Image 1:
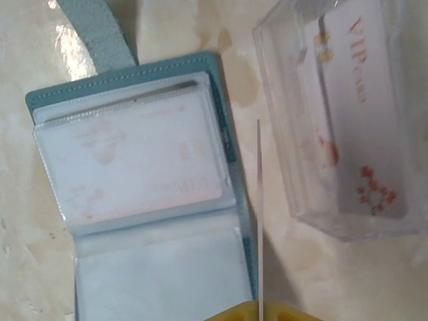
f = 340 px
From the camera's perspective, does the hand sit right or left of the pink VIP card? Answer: left
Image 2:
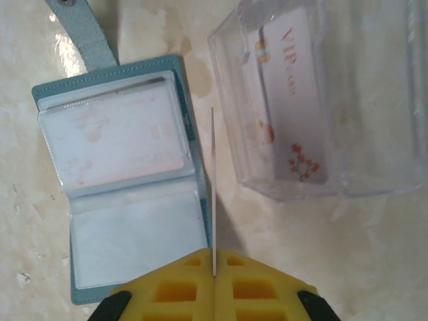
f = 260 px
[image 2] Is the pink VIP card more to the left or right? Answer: right
